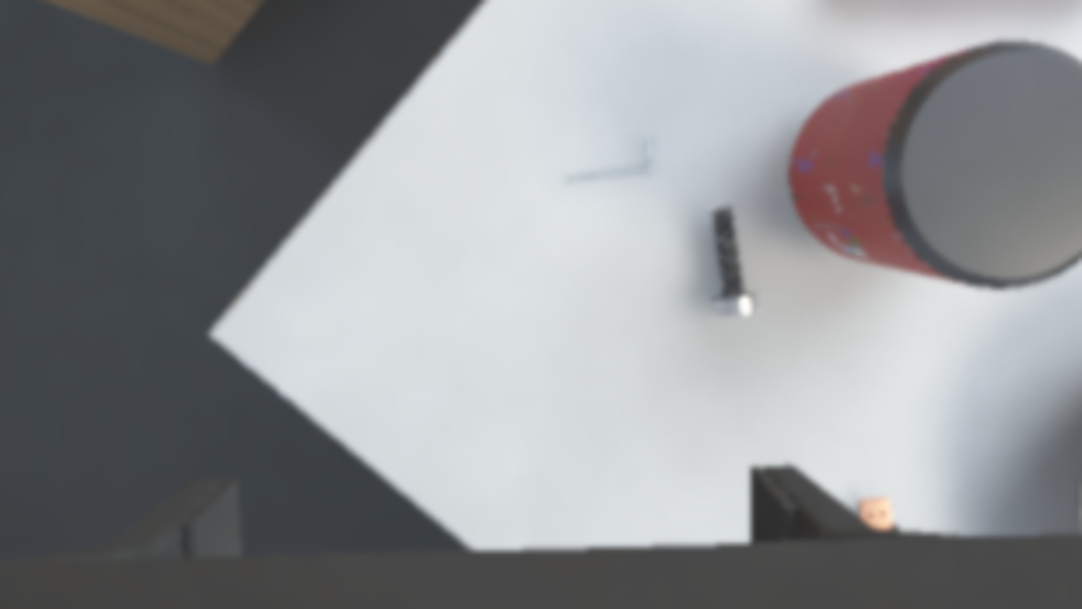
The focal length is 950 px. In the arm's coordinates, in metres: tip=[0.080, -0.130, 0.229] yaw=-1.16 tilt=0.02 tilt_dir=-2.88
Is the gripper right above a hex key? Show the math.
Hex key: pixel (618, 173)
Going straight down, the gripper lands at: (514, 301)
Offset right in the image ≈ 0.043 m
Offset up in the image ≈ 0.051 m
Image right, in the arm's axes = (cos(yaw), sin(yaw)) = (cos(-1.16), sin(-1.16)) = (0.399, -0.917)
Image up, in the arm's axes = (-sin(yaw), cos(yaw)) = (0.917, 0.399)
Move = offset right × image right + offset up × image up = 0.043 × (0.399, -0.917) + 0.051 × (0.917, 0.399) = (0.064, -0.019) m
New position = tip + move = (0.080, -0.130) + (0.064, -0.019) = (0.144, -0.149) m
Distance to move = √(0.064² + (-0.019)²) = 0.067 m
Lined up (within 0.02 m)? 0.067 ≥ 0.02, so no
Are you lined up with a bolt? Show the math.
Bolt: pixel (730, 271)
Going straight down, the gripper lands at: (514, 301)
Offset right in the image ≈ 0.087 m
Offset up in the image ≈ 0.011 m
Image right, in the arm's axes = (cos(yaw), sin(yaw)) = (cos(-1.16), sin(-1.16)) = (0.399, -0.917)
Image up, in the arm's axes = (-sin(yaw), cos(yaw)) = (0.917, 0.399)
Move = offset right × image right + offset up × image up = 0.087 × (0.399, -0.917) + 0.011 × (0.917, 0.399) = (0.045, -0.075) m
New position = tip + move = (0.080, -0.130) + (0.045, -0.075) = (0.125, -0.205) m
Distance to move = √(0.045² + (-0.075)²) = 0.087 m
Lined up (within 0.02 m)? 0.087 ≥ 0.02, so no
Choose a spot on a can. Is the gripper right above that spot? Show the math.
Can: pixel (968, 166)
Going straight down, the gripper lands at: (514, 301)
Offset right in the image ≈ 0.136 m
Offset up in the image ≈ 0.049 m
Image right, in the arm's axes = (cos(yaw), sin(yaw)) = (cos(-1.16), sin(-1.16)) = (0.399, -0.917)
Image up, in the arm's axes = (-sin(yaw), cos(yaw)) = (0.917, 0.399)
Move = offset right × image right + offset up × image up = 0.136 × (0.399, -0.917) + 0.049 × (0.917, 0.399) = (0.099, -0.105) m
New position = tip + move = (0.080, -0.130) + (0.099, -0.105) = (0.179, -0.235) m
Distance to move = √(0.099² + (-0.105)²) = 0.144 m
Lined up (within 0.02 m)? 0.144 ≥ 0.02, so no
